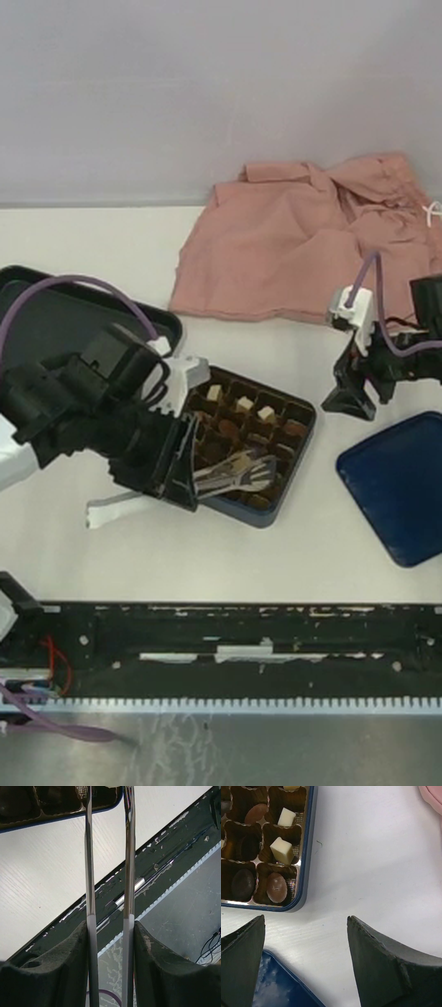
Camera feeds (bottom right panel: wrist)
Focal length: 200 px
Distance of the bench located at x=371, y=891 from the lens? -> The camera is 249 mm from the bench located at x=371, y=891.
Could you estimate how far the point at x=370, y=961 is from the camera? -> The point at x=370, y=961 sits about 97 mm away.
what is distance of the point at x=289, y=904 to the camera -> About 184 mm.
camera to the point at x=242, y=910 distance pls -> Looks like 238 mm.
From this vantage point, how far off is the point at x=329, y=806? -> It's 258 mm away.
